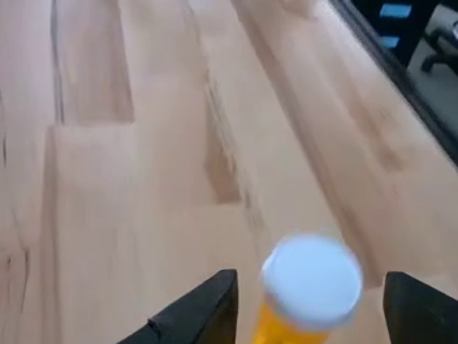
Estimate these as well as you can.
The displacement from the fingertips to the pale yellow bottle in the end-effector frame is 2mm left, 3mm up and 4mm forward.
